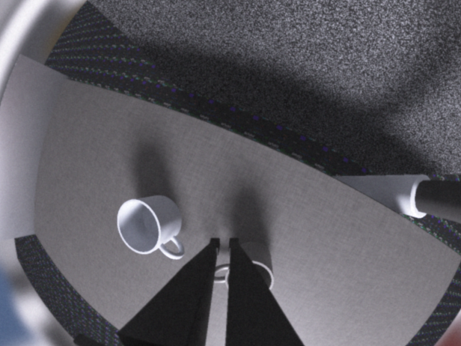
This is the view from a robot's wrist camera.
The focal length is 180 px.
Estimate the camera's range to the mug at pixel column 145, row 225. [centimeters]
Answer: I'd say 32.7 cm.
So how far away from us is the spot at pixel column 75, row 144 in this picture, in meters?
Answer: 0.379 m or so.
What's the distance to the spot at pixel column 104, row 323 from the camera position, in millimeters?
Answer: Approximately 1342 mm.
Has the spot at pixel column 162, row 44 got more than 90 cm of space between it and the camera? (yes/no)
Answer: No.
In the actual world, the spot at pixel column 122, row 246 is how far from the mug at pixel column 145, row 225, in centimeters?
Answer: I get 10.1 cm.
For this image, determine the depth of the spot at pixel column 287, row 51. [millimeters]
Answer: The depth is 413 mm.
